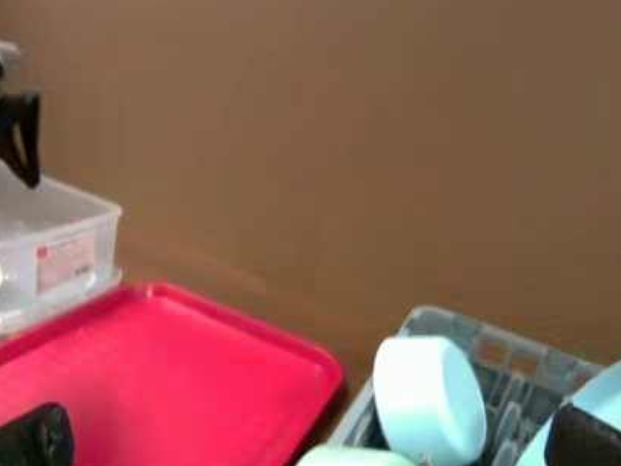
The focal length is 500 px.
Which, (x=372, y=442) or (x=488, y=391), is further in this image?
(x=488, y=391)

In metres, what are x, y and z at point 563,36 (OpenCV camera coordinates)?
(0.257, -0.200, 0.509)

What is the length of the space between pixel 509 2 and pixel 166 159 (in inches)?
20.18

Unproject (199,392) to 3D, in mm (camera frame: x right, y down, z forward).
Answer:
(-109, 157, 483)

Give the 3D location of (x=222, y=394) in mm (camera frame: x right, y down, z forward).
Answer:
(-87, 159, 487)

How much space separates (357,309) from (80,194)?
0.398 meters

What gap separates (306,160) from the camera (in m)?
0.670

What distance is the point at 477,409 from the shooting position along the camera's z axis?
15.71 inches

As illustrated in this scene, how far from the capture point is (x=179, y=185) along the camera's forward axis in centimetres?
77.3

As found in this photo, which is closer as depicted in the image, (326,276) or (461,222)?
(461,222)

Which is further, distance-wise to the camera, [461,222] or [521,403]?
[461,222]

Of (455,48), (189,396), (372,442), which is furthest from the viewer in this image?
(455,48)

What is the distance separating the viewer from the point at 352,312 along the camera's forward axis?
2.263 ft

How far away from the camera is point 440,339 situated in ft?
1.342

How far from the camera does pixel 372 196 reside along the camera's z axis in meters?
0.640

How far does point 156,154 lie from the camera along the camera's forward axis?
2.558ft

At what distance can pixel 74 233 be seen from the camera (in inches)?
21.78

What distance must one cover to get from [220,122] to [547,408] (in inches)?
21.39

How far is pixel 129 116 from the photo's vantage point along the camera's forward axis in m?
0.785

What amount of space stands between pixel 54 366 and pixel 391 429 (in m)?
0.332

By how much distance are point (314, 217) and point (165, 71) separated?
0.312m

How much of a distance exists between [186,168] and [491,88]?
1.456 feet

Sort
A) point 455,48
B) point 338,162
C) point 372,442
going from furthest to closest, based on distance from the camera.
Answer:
point 338,162, point 455,48, point 372,442
